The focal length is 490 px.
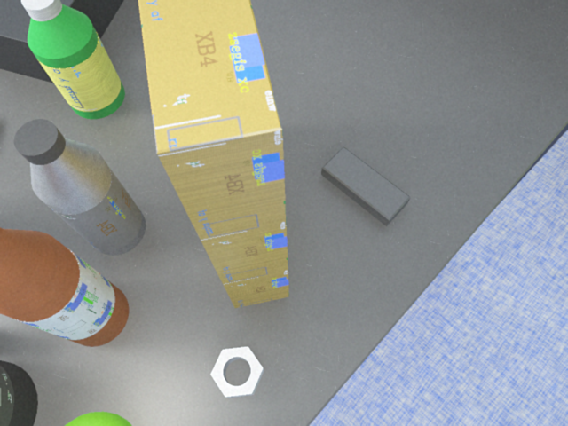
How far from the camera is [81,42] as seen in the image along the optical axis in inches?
18.08

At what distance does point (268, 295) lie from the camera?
0.441 metres

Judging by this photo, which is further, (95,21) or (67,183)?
(95,21)

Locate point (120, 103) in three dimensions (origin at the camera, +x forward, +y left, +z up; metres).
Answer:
(0.551, 0.186, 0.124)

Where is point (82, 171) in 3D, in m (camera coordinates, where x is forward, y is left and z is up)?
(0.366, 0.152, 0.031)

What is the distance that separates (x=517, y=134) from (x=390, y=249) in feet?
0.654

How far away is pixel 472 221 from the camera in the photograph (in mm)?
488

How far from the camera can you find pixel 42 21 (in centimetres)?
43.9

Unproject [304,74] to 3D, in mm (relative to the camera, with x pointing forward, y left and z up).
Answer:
(566, -24, 161)

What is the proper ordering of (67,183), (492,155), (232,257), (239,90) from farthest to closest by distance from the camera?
(492,155) → (67,183) → (232,257) → (239,90)

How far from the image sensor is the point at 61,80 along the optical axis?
486 mm

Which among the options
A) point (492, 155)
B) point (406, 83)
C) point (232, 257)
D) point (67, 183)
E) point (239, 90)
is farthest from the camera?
point (406, 83)

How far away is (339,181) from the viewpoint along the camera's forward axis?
0.490 meters

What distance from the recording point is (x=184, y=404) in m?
0.424

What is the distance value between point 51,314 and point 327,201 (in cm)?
27.5

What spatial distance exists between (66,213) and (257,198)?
207 mm

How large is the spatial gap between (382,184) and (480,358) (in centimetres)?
89.9

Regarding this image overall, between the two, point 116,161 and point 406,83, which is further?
point 406,83

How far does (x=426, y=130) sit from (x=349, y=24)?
172 mm

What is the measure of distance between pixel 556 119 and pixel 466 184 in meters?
0.135

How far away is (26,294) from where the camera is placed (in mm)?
309

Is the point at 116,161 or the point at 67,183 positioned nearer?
the point at 67,183

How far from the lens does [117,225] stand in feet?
1.425
